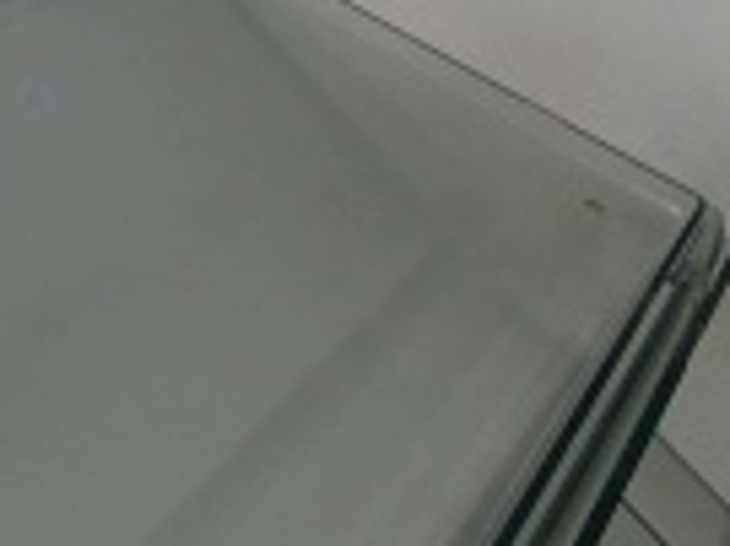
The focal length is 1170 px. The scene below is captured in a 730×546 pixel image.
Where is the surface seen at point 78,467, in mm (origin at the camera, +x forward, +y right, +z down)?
(162, -40, 28)

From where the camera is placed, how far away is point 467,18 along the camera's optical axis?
1.019 feet

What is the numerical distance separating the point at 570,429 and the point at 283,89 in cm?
10.8

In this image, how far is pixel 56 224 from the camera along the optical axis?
184 millimetres

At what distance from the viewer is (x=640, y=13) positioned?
380mm

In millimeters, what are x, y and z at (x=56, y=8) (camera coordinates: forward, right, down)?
(215, -58, -50)

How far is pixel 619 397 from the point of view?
0.565ft

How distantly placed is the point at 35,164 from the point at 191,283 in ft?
0.11

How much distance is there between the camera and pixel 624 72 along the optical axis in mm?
346

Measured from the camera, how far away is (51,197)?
0.19 meters

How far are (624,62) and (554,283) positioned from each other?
11.3 centimetres

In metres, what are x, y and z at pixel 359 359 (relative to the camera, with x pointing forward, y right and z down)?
(0.211, -0.002, 0.015)

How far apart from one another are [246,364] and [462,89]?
0.12 metres

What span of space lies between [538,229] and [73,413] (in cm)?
13.4

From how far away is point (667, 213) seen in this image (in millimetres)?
312

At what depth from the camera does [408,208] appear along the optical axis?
0.805 feet

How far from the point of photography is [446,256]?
245mm
